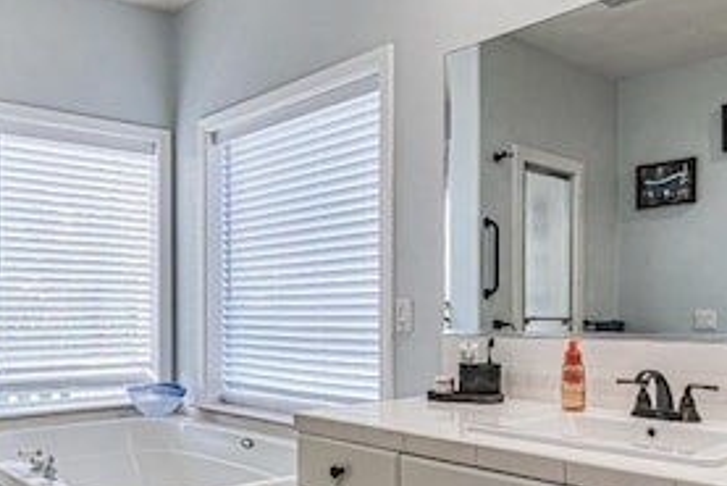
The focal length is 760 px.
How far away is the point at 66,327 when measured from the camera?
346cm

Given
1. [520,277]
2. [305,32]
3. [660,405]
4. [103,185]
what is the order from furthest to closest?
1. [103,185]
2. [305,32]
3. [520,277]
4. [660,405]

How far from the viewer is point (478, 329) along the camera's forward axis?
2.39 m

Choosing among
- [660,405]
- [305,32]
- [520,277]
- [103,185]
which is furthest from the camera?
[103,185]

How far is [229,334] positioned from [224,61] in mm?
1241

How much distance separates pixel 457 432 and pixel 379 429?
19 cm

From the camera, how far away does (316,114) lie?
10.2 ft

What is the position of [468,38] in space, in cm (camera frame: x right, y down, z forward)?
(31, -62, 247)

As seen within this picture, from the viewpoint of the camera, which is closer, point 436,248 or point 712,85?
point 712,85

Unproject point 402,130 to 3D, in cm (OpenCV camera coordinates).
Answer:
(12, -37, 266)

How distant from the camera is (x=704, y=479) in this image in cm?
125

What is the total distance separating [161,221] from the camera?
3783mm

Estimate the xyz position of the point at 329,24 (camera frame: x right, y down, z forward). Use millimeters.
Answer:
(-141, -808, 2979)

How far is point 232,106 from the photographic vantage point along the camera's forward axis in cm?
344

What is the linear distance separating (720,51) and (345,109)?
136 centimetres

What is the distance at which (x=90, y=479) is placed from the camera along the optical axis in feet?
10.3

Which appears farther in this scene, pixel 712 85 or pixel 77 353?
pixel 77 353

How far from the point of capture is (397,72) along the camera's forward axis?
269cm

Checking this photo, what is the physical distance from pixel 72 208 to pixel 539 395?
7.74 feet

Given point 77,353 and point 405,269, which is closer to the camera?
point 405,269

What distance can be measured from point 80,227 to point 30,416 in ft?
2.98

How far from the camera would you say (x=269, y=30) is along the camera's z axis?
3267 millimetres

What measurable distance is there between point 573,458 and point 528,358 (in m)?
0.86
